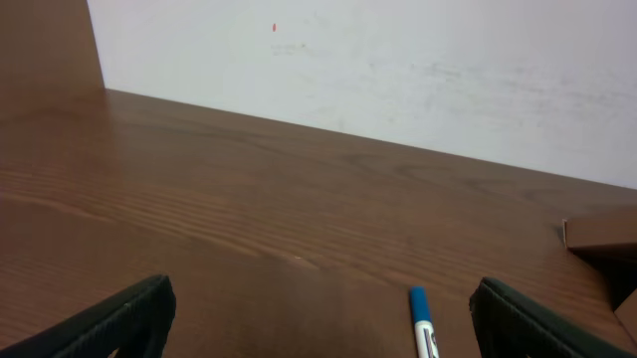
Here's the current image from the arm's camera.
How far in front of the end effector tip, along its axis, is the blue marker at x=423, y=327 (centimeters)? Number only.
11.3
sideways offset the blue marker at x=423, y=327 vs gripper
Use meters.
0.085 right
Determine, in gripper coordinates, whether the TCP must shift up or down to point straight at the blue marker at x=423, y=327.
down
